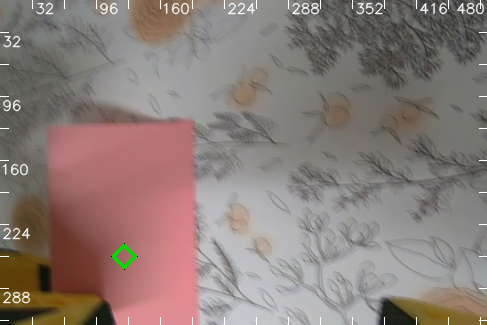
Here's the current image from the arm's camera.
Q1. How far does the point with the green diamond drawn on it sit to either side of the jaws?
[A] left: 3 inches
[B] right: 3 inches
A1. A

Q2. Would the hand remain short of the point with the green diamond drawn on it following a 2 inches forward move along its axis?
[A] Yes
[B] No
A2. A

